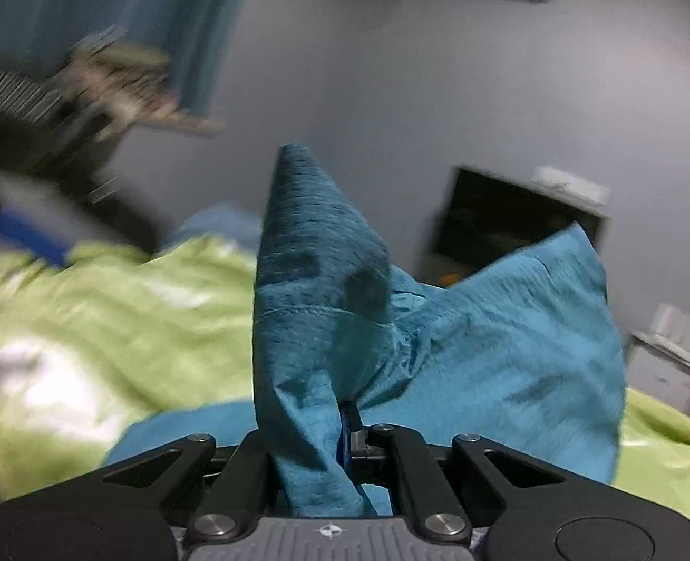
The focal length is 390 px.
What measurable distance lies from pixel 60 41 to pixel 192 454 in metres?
2.29

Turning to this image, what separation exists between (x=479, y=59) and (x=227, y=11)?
1.49 meters

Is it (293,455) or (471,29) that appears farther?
(471,29)

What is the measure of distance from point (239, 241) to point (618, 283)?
176.9 cm

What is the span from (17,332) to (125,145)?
166.6cm

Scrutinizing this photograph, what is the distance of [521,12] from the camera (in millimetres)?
1790

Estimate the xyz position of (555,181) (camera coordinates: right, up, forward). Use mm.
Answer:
(1101, 540, 1820)

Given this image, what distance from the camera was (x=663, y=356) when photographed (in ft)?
4.62

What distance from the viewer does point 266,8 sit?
6.651ft

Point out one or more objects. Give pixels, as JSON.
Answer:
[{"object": "green blanket", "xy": [90, 328]}, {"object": "bunched teal garment", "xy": [486, 349]}]

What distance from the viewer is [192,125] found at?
198.3 centimetres

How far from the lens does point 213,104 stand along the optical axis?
6.705 ft

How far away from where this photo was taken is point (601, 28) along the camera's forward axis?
1529 millimetres

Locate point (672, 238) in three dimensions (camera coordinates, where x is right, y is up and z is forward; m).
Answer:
(1.627, 0.256, 1.454)

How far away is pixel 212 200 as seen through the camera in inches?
89.63

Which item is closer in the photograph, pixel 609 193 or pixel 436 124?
pixel 609 193

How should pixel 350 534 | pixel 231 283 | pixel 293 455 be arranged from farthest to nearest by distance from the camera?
pixel 231 283 > pixel 293 455 > pixel 350 534

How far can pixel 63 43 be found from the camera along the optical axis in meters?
1.36
